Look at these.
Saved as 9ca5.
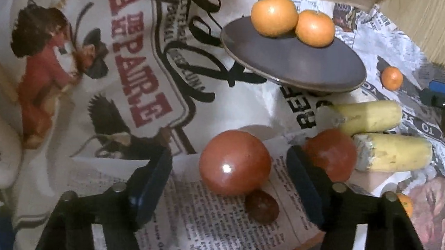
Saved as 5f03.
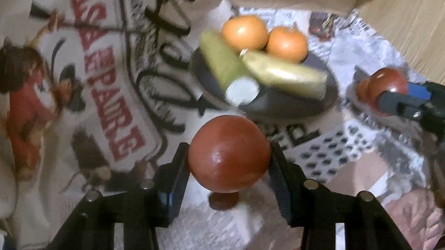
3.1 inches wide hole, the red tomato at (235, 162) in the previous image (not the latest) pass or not yes
